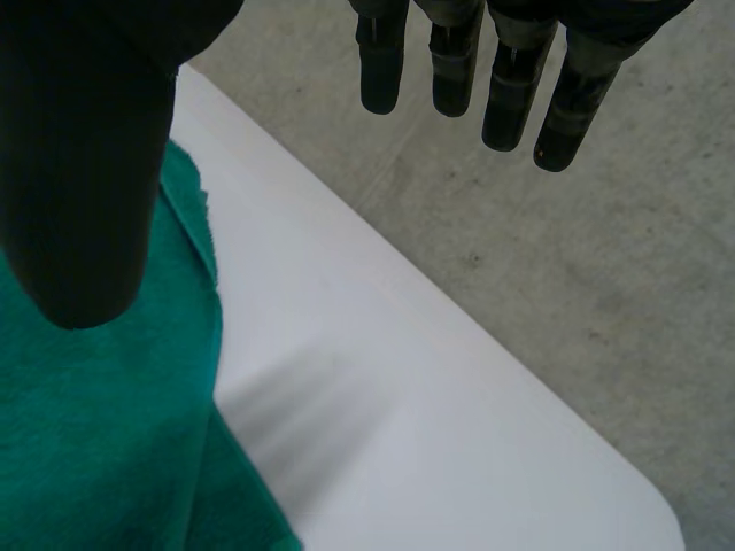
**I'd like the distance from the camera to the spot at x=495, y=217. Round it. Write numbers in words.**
sixty-eight centimetres

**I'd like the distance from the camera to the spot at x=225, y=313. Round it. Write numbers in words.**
thirty-nine centimetres

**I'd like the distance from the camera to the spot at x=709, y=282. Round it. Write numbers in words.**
fifty-eight centimetres

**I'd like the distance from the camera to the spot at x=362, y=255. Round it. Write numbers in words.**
sixty-six centimetres

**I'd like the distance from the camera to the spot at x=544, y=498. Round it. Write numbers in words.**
forty-six centimetres

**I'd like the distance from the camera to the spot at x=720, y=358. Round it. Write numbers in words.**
fifty-nine centimetres

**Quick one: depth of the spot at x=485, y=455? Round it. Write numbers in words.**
forty-five centimetres

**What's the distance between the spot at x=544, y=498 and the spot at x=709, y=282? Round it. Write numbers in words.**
thirty-six centimetres

